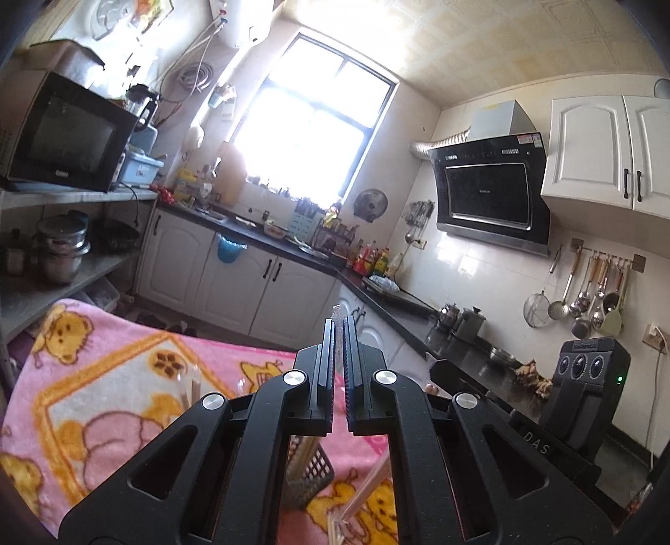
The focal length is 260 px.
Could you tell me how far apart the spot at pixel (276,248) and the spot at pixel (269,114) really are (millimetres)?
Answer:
1283 mm
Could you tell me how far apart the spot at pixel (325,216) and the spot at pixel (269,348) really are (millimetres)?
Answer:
1130 mm
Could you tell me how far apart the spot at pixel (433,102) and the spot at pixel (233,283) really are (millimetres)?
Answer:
2591 mm
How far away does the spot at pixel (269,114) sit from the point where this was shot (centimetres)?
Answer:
190.2 cm
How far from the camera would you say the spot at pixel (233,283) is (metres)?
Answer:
1.494 m
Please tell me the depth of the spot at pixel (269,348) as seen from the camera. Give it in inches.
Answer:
65.7 in
